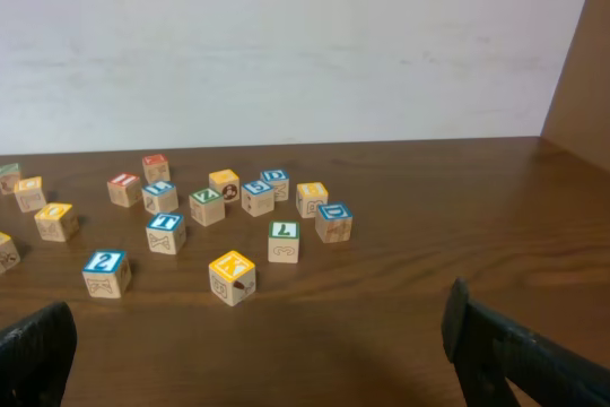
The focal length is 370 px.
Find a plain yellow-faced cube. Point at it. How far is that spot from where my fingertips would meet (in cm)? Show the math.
Where the fingertips would meet: at (255, 336), depth ~ 9.5 cm
Plain yellow-faced cube: at (311, 196), depth ~ 42.0 cm
Ahead = object depth - fingertip depth = 42.0 - 9.5 = 32.5 cm
Right of the fingertips ~ 6.3 cm
Down from the fingertips ~ -4.1 cm
Total distance = sqrt(ahead**2 + right**2 + down**2) = sqrt(32.5**2 + 6.3**2 + (-4.1)**2) = 33.4 cm
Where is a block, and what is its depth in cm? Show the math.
Pixel: (231, 269)
Edge pixels: (212, 291), (253, 264)
Apparent size = sqrt((253 - 212)**2 + (291 - 264)**2) = 49 px
Actual size ~ 4.5 cm
Depth = focal length * actual size / apparent size = 370 * 4.5 / 49 = 34.0 cm
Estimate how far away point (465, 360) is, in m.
0.09
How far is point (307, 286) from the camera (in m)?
0.34
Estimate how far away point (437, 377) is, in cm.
26.0
